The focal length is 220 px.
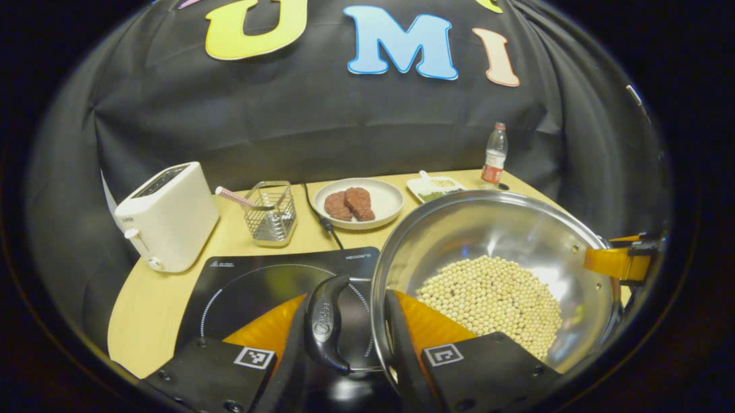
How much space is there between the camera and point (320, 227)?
460mm

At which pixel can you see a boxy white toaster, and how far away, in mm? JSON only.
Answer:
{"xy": [167, 216], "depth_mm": 255}

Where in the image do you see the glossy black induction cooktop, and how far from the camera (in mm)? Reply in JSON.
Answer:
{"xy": [251, 280], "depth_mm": 262}

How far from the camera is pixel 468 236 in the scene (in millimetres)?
240

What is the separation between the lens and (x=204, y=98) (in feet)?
1.337

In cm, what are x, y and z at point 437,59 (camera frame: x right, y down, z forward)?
(24.1, -52.8, 50.8)

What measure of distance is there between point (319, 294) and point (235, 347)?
0.069 meters

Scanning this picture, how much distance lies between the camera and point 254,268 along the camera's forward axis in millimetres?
284

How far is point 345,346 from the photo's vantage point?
171 mm

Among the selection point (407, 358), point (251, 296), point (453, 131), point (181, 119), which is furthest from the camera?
point (453, 131)

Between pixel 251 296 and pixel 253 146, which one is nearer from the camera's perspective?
pixel 251 296

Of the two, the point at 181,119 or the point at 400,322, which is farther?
the point at 181,119

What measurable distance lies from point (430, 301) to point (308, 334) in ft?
0.450

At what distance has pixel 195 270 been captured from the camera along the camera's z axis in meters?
0.313

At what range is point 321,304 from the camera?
0.372ft

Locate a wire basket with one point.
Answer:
(271, 216)

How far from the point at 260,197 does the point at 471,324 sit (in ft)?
1.482

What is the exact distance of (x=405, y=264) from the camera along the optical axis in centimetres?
19.2

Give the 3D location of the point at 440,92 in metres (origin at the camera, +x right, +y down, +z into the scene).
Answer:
(0.247, -0.416, 0.580)

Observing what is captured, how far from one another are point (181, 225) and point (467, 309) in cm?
47.6
